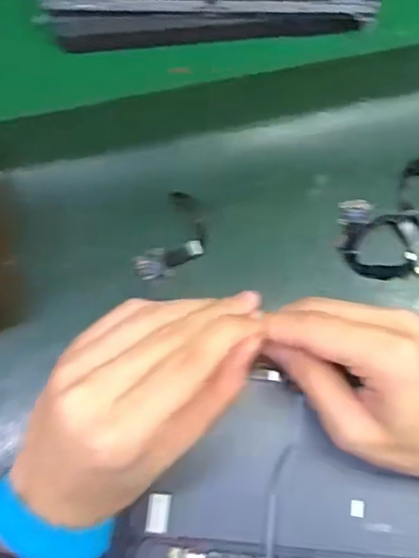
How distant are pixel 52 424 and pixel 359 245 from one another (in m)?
0.229

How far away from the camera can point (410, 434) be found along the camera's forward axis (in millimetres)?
281

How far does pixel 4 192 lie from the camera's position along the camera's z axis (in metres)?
0.445

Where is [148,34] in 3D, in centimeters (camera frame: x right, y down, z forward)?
(-4.5, -18.4, 43.6)

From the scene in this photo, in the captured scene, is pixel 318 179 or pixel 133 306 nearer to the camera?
pixel 133 306

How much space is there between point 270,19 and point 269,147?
99mm

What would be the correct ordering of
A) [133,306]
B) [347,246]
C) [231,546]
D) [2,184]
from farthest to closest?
1. [2,184]
2. [347,246]
3. [231,546]
4. [133,306]

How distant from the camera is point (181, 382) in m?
0.269

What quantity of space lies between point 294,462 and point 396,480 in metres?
0.061

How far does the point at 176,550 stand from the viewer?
1.163ft

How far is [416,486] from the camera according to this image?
347 mm

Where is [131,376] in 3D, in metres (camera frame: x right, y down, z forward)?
(-0.032, 0.041, 0.269)

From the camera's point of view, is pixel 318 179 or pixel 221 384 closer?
pixel 221 384

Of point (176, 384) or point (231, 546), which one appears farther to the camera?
point (231, 546)

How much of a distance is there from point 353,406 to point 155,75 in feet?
1.001

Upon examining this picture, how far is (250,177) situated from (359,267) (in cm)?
10.1

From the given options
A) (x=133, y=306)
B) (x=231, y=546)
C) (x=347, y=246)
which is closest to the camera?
(x=133, y=306)

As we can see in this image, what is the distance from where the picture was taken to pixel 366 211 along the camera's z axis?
0.400 m

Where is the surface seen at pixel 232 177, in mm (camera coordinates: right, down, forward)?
(18, -74, 417)

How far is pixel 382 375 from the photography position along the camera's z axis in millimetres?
272

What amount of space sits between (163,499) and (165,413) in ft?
0.389

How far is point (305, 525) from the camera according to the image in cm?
35.0

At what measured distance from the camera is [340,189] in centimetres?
41.1
